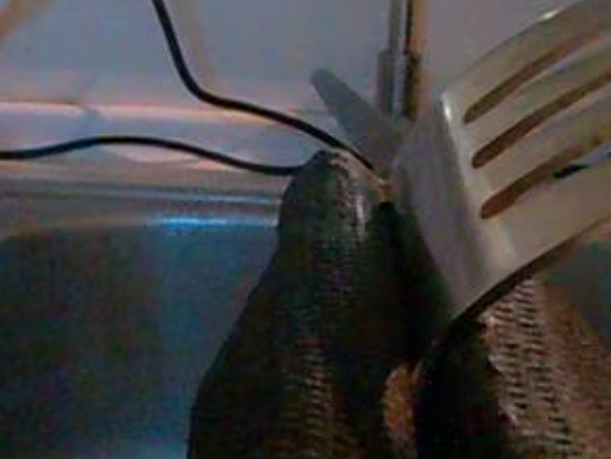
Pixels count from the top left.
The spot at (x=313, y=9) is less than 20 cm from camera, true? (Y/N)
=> N
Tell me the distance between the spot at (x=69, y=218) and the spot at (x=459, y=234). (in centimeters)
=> about 42.0 cm
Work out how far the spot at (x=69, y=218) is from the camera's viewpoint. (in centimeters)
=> about 46.9 cm
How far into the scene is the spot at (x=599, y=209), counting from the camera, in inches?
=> about 2.6 in
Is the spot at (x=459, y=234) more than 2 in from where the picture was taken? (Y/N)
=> Y
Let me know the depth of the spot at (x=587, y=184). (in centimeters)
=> about 7.0 cm
